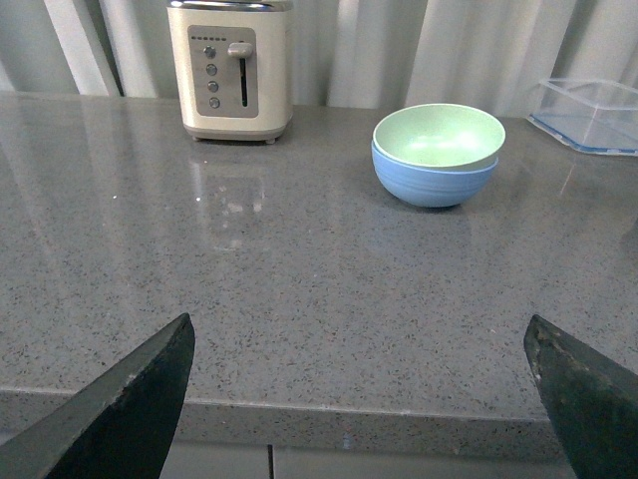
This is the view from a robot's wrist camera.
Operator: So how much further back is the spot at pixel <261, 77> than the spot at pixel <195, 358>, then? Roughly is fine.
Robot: 265 mm.
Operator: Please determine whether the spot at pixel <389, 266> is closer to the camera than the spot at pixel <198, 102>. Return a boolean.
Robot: true
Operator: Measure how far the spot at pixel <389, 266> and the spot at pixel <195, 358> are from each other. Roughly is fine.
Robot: roughly 172 mm
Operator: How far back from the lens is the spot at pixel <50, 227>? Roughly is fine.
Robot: Somewhere near 377 mm.
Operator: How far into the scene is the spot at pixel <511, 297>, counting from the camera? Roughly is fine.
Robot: Close to 310 mm.
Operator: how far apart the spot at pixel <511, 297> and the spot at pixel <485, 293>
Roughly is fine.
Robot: Approximately 20 mm.
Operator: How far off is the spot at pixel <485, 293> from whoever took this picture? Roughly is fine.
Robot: Somewhere near 312 mm.
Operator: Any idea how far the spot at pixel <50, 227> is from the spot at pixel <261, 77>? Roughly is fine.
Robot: About 303 mm apart.
